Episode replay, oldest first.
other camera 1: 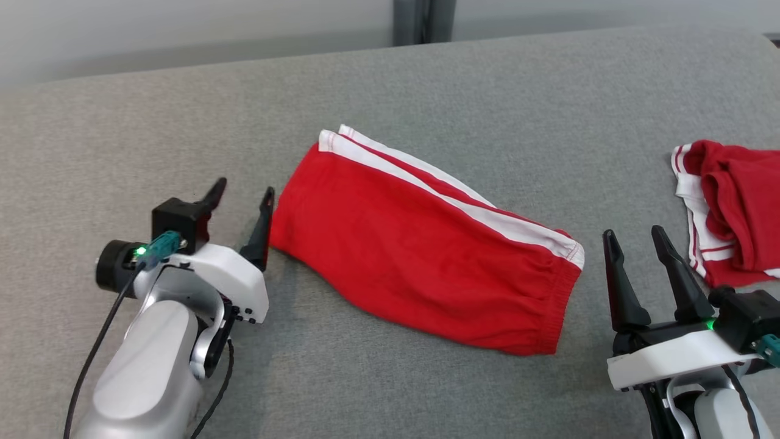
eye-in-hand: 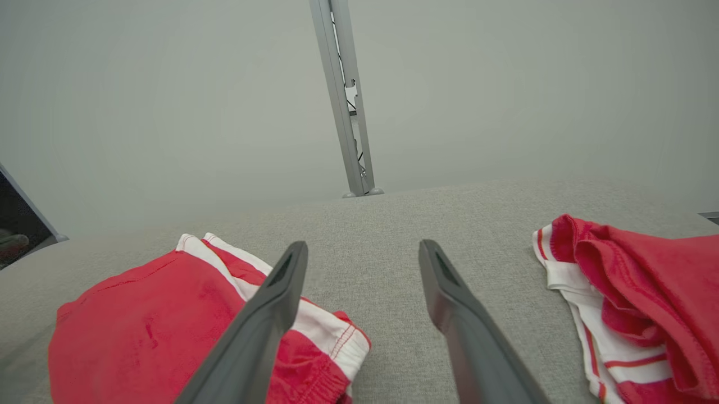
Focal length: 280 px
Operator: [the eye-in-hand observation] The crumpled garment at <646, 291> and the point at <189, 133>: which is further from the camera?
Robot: point at <189, 133>
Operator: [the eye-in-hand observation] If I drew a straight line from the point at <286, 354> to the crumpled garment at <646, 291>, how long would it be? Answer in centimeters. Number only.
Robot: 21.9
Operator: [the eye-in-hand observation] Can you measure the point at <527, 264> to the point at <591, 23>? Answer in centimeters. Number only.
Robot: 58.8
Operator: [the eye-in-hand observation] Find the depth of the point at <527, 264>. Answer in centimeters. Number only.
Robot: 24.3
